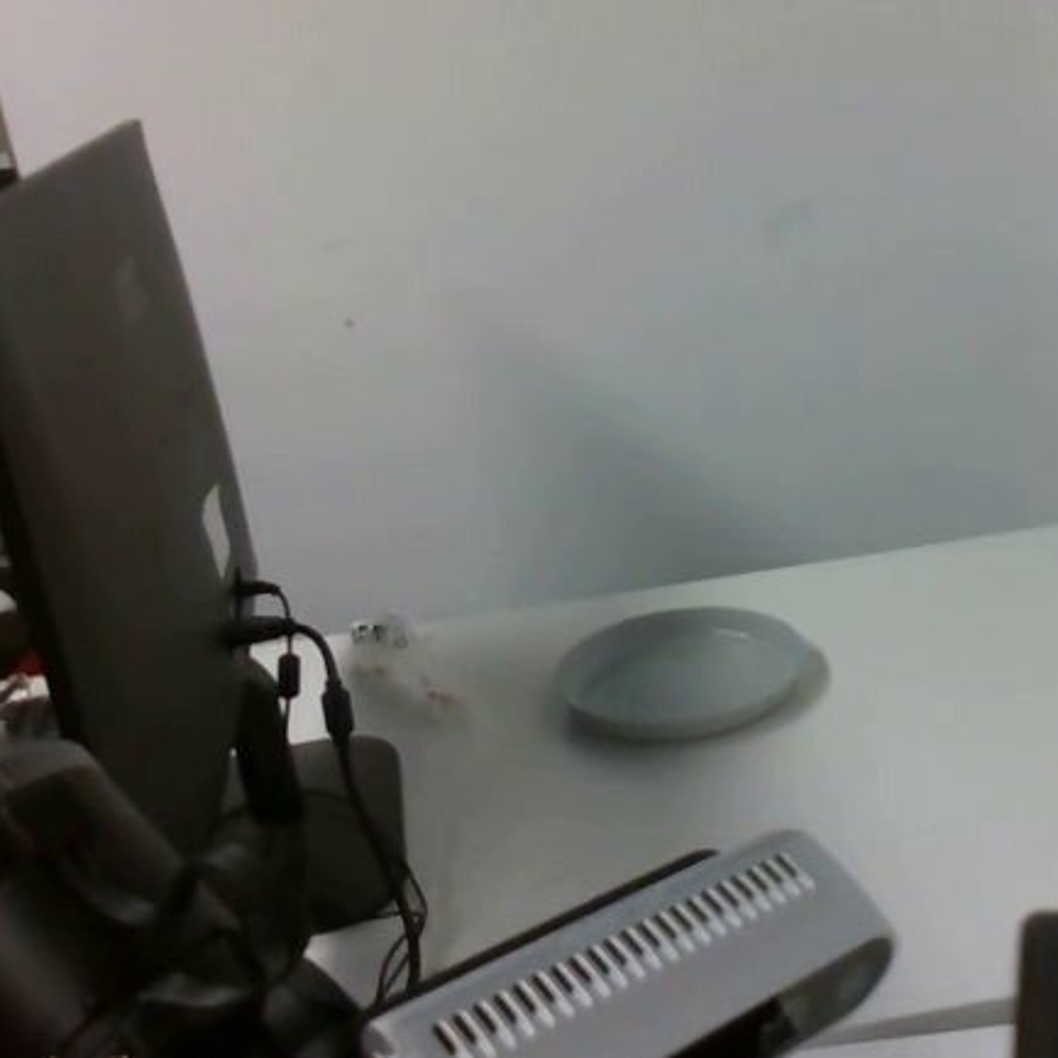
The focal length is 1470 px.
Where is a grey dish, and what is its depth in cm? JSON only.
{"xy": [687, 673], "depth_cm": 95.5}
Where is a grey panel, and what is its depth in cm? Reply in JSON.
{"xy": [106, 489], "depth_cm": 58.3}
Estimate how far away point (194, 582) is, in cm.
72.1
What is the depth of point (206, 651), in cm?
72.4
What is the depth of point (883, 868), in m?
0.727
